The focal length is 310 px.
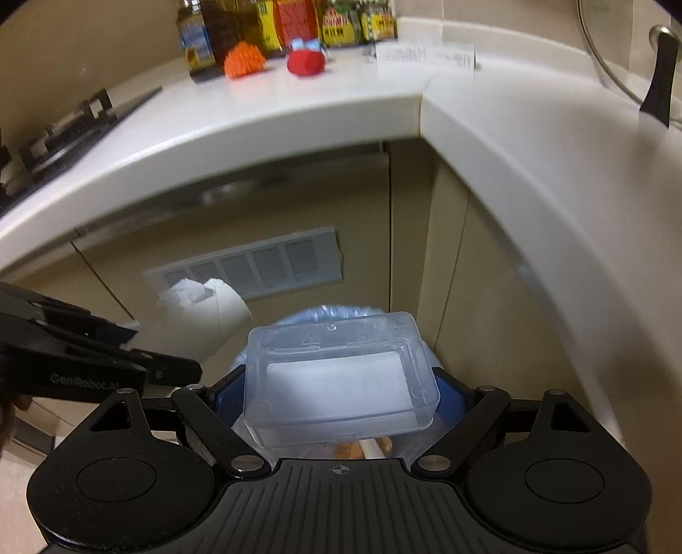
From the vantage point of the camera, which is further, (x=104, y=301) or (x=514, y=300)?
(x=104, y=301)

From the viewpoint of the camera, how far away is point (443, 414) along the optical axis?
0.11 m

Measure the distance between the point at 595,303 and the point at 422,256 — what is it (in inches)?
11.40

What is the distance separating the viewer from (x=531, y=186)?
0.395 ft

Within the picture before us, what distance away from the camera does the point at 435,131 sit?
0.20 m

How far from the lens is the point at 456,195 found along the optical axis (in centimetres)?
25.1

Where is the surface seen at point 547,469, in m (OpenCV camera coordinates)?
(0.043, 0.036, 0.048)

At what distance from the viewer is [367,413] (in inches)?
4.45

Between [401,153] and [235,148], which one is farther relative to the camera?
[401,153]

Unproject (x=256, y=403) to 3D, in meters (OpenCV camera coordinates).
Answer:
(-0.031, 0.041, 0.114)

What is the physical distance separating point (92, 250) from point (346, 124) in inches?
11.77

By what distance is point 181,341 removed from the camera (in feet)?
0.63

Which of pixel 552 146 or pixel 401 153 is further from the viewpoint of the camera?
pixel 401 153

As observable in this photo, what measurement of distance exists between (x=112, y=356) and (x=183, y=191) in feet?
0.61

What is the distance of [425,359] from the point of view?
5.04 inches

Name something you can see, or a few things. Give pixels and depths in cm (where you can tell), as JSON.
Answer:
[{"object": "white counter", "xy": [264, 111], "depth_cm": 21.2}, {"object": "gas hob", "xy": [64, 127]}, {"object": "clear plastic box", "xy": [338, 379]}]

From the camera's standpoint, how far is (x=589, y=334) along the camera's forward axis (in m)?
0.10

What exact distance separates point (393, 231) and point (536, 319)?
20.0cm
